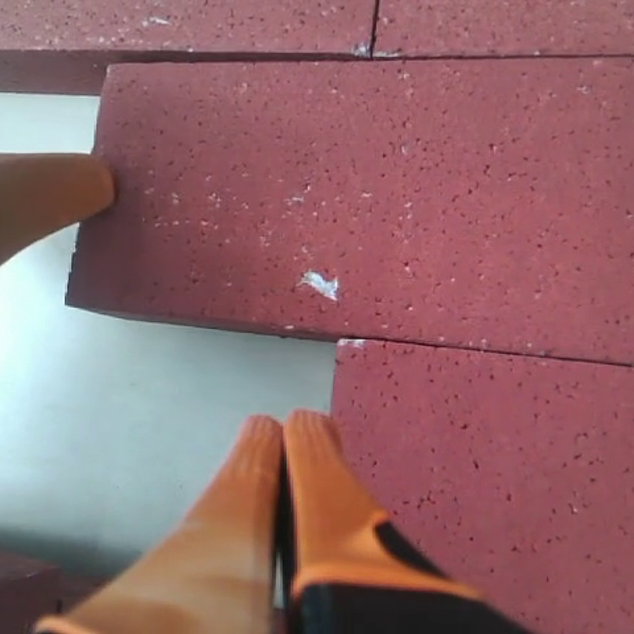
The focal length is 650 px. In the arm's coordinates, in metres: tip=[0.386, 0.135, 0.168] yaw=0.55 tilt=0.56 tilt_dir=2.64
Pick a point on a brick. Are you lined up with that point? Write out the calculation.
Brick: pixel (468, 197)
Where the gripper would land: (383, 415)
Error right in the picture ~ 0.032 m
Error up in the picture ~ 0.086 m
Picture right, in the arm's axes = (cos(yaw), sin(yaw)) = (cos(0.55), sin(0.55)) = (0.853, 0.523)
Picture up, in the arm's axes = (-sin(yaw), cos(yaw)) = (-0.523, 0.853)
Move = error right * picture right + error up * picture up = 0.032 * (0.853, 0.523) + 0.086 * (-0.523, 0.853) = (-0.018, 0.090) m
Goal = tip + move = (0.386, 0.135) + (-0.018, 0.090) = (0.368, 0.225) m
Length of the move = sqrt((-0.018)**2 + 0.090**2) = 0.092 m
Lined up (within 0.02 m)? 0.092 >= 0.02, so no
